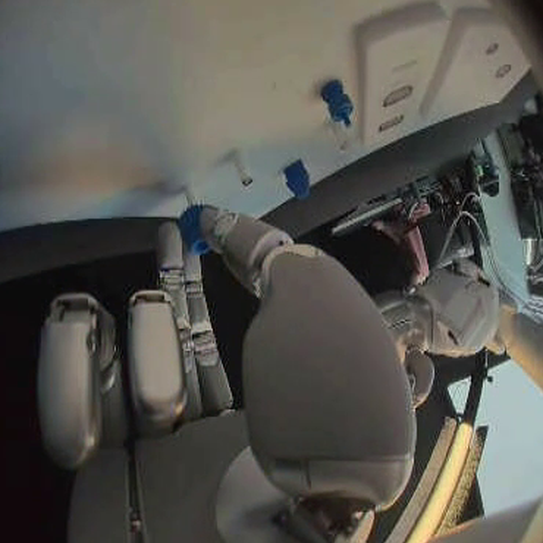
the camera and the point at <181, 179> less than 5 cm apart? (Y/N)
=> N
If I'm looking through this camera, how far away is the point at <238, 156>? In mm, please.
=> 127 mm
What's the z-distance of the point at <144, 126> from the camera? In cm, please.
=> 6.8 cm
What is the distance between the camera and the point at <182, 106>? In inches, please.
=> 2.8 in
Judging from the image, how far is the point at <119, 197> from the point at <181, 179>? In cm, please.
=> 4.2 cm
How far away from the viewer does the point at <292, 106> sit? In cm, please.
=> 10.4 cm
